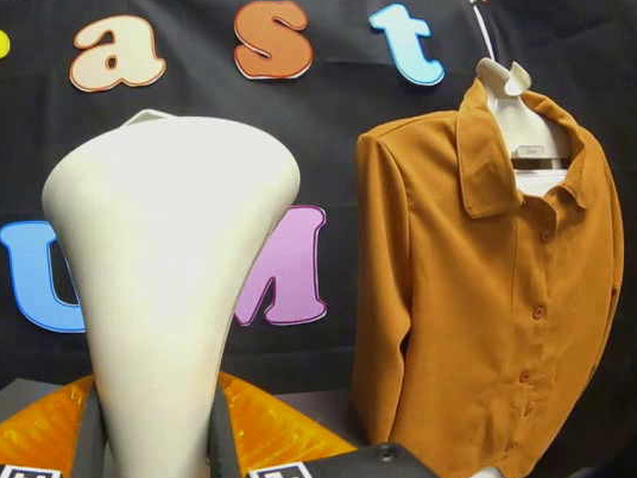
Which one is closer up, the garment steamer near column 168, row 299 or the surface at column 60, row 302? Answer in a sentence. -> Between the garment steamer near column 168, row 299 and the surface at column 60, row 302, the lens is nearest to the garment steamer near column 168, row 299.
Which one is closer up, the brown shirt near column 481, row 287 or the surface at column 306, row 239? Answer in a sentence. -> Between the brown shirt near column 481, row 287 and the surface at column 306, row 239, the lens is nearest to the brown shirt near column 481, row 287.
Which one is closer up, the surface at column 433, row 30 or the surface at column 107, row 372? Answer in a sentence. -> Between the surface at column 433, row 30 and the surface at column 107, row 372, the lens is nearest to the surface at column 107, row 372.
